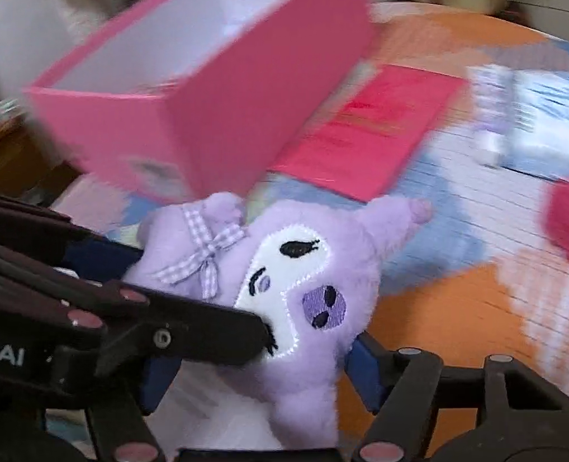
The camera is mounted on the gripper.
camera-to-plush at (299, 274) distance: 13 centimeters.
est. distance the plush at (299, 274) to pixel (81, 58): 34 centimeters.
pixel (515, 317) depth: 19 centimeters.
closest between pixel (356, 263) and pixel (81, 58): Pixel (356, 263).
